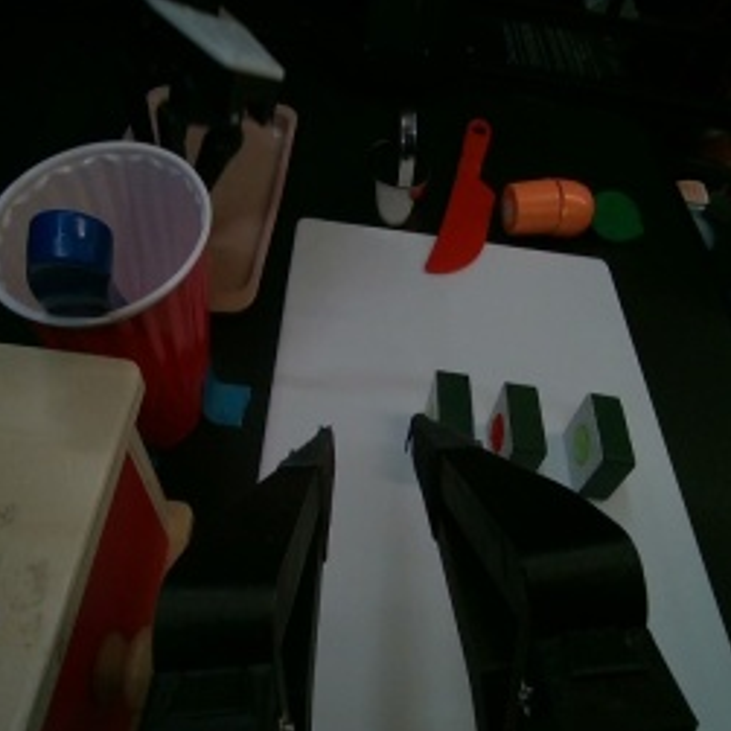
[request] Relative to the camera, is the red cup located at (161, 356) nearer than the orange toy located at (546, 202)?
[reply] yes
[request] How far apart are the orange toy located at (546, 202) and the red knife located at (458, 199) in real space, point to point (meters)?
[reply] roughly 0.075 meters
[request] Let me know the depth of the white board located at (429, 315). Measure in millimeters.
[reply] roughly 338 millimeters
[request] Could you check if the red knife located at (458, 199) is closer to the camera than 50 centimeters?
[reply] yes
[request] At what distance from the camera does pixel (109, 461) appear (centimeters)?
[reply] roughly 15.2 centimeters
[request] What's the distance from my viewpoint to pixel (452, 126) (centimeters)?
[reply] roughly 47.7 centimeters
